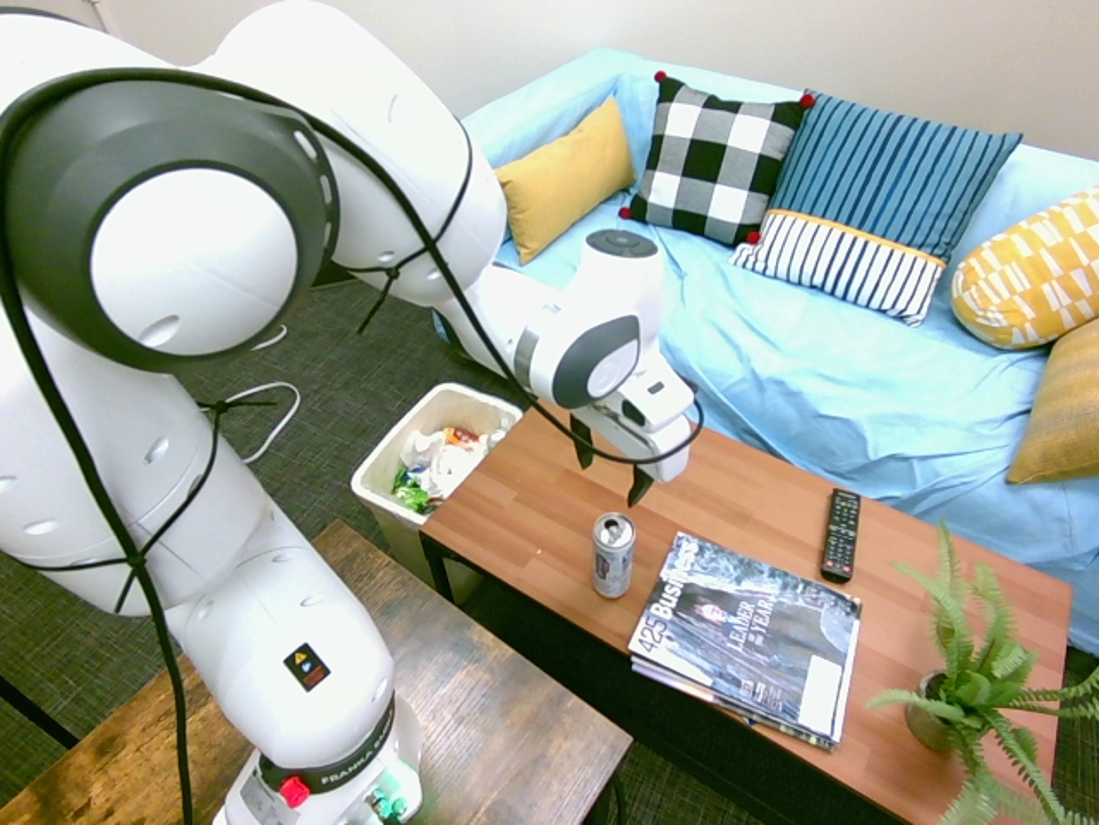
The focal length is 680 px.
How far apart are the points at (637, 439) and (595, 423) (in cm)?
7.3
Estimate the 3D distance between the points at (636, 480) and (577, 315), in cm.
27.2
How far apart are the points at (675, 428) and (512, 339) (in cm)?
20.7
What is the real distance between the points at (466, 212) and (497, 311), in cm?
23.6
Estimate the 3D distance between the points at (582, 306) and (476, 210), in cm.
21.9
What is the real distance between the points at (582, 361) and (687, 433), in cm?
18.8
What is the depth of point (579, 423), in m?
0.840
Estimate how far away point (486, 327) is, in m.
0.626
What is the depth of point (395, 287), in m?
0.410
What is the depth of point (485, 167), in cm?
39.9
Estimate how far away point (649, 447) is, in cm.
72.6
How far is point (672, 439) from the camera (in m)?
0.703
